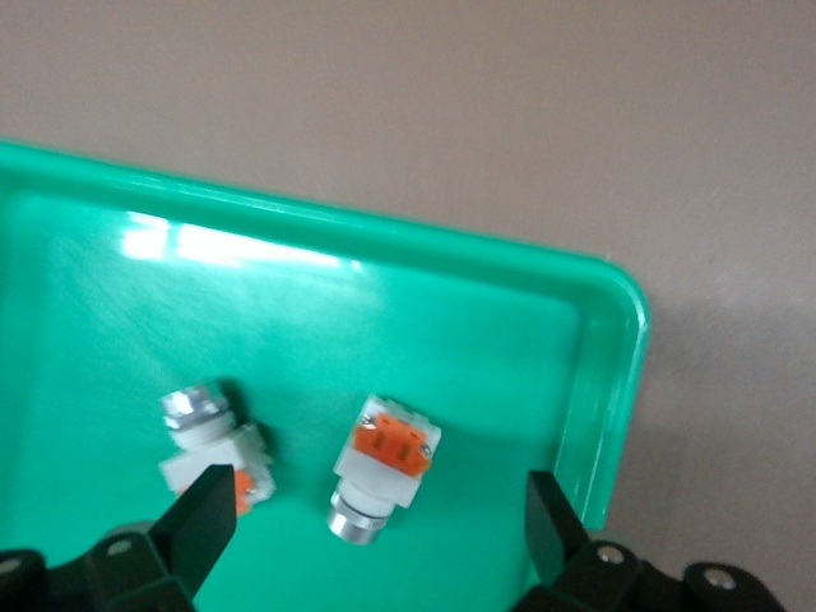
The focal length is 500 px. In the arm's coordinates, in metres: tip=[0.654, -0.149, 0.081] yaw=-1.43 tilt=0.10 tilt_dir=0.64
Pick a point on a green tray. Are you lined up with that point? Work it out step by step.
Green tray: at (148, 283)
Going straight down, the gripper lands at: (394, 452)
Gap right in the image ≈ -0.126 m
Gap up in the image ≈ 0.078 m
Image right, in the arm's axes = (cos(yaw), sin(yaw)) = (cos(-1.43), sin(-1.43)) = (0.140, -0.990)
Image up, in the arm's axes = (-sin(yaw), cos(yaw)) = (0.990, 0.140)
Move = gap right · image right + gap up · image up = -0.126 · (0.140, -0.990) + 0.078 · (0.990, 0.140) = (0.060, 0.136) m
New position = tip + move = (0.654, -0.149) + (0.060, 0.136) = (0.714, -0.013) m
Distance to move = √(0.060² + 0.136²) = 0.149 m
Lined up (within 0.02 m)? 0.149 ≥ 0.02, so no
